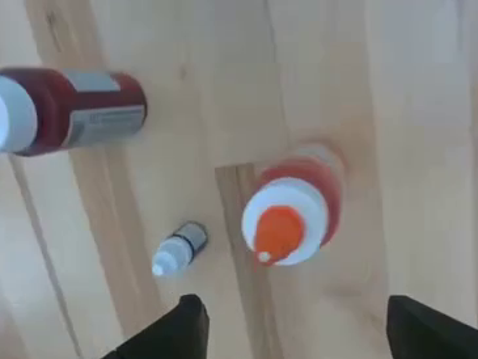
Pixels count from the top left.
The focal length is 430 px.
how far r the fingers from the orange-capped food coloring bottle at (x=286, y=218)
Report lengths in metres. Reply in plain English.

About 0.03 m.

